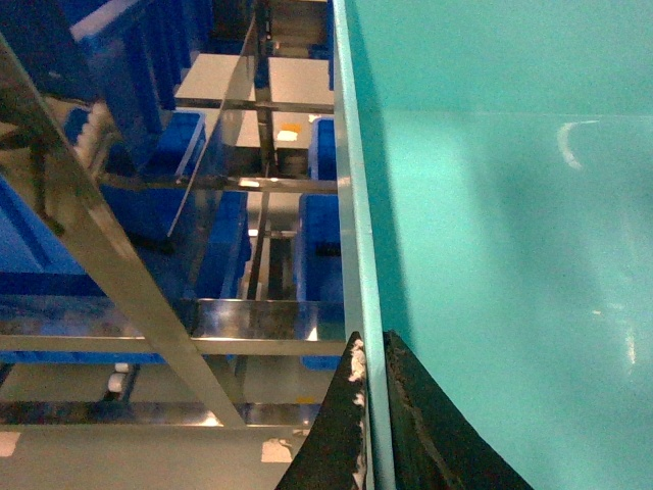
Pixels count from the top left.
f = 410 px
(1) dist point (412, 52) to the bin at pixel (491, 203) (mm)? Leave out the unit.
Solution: 91
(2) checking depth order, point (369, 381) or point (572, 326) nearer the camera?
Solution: point (369, 381)
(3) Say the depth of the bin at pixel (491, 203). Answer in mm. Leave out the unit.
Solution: 228
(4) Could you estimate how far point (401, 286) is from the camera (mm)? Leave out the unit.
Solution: 202
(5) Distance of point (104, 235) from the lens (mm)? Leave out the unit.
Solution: 210
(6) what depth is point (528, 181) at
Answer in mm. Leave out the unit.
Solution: 237
